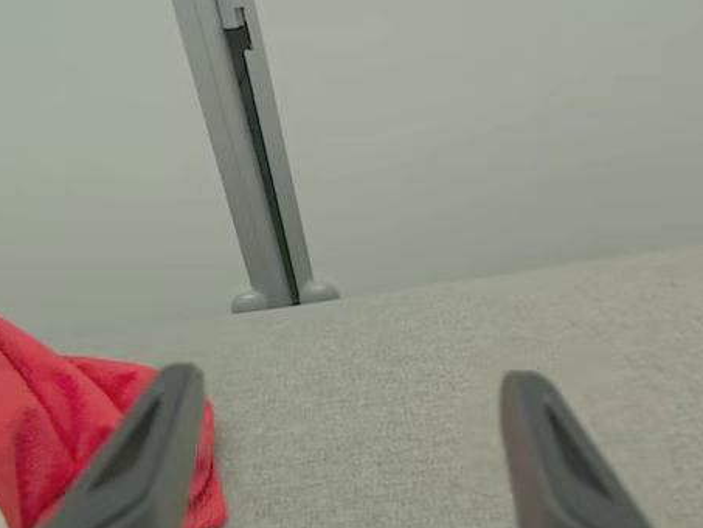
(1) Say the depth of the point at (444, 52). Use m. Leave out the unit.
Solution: 0.654
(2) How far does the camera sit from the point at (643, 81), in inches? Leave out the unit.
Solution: 25.7
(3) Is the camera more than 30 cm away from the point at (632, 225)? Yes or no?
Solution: Yes
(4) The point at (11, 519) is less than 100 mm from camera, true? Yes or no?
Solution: No
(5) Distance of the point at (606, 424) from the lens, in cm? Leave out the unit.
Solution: 29.0
